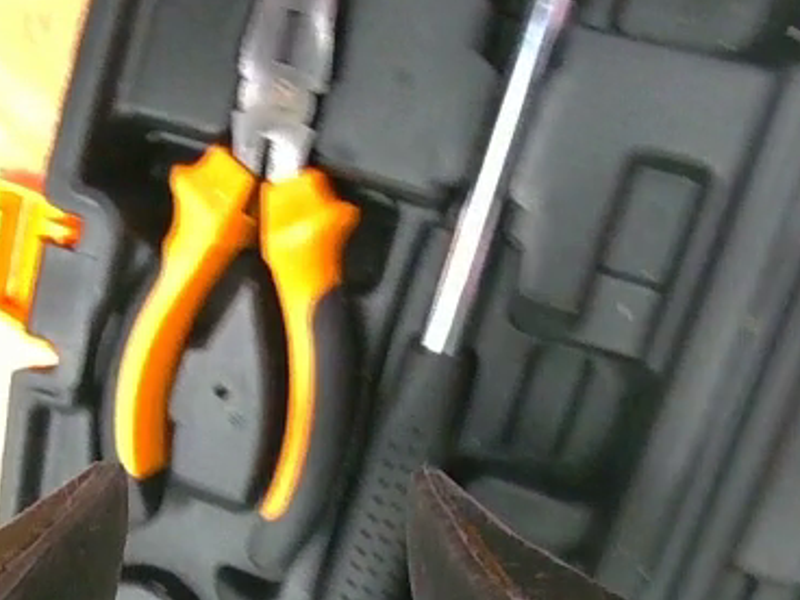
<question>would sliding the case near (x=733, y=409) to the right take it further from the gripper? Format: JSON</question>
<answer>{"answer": true}</answer>
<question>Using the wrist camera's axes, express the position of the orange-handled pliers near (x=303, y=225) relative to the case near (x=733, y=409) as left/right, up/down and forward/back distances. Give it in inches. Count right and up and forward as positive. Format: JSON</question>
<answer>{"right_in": -3.3, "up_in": 1.5, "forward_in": 0.6}</answer>
